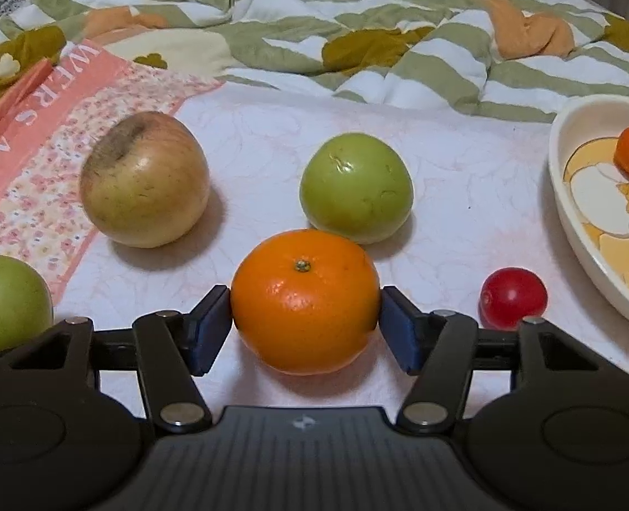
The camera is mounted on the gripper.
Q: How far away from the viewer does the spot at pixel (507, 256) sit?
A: 0.207m
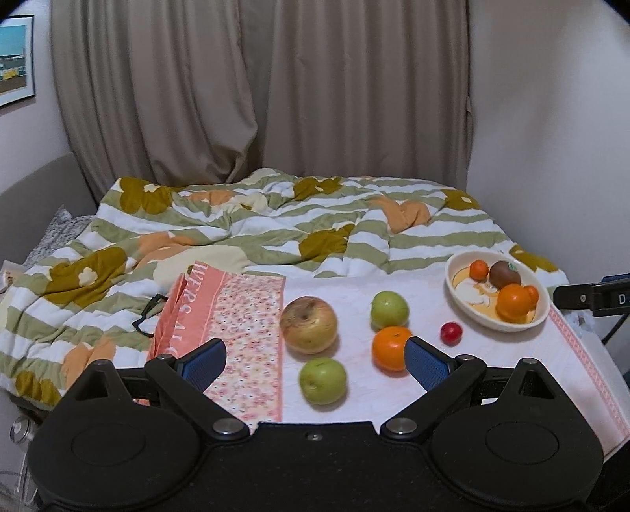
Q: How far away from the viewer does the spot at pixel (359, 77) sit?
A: 1.162m
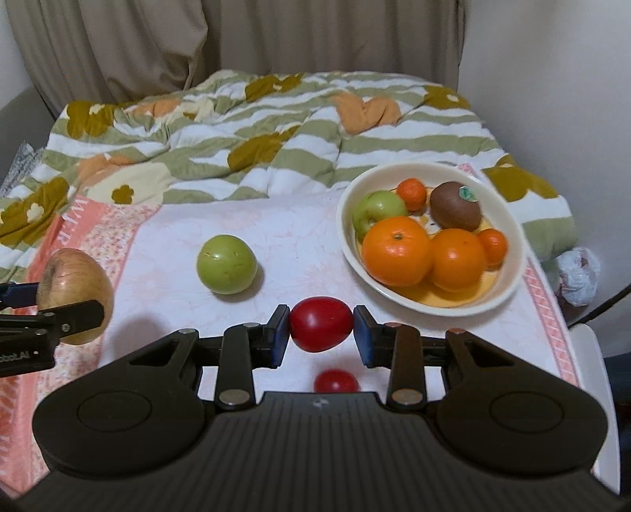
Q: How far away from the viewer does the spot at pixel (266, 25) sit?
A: 1.021m
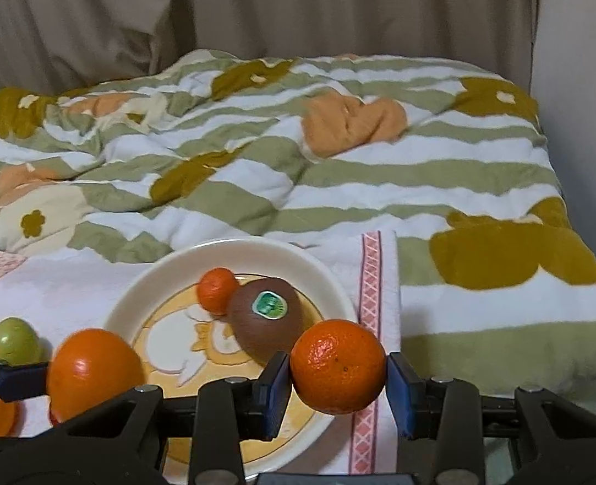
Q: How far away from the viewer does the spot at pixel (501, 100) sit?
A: 0.839m
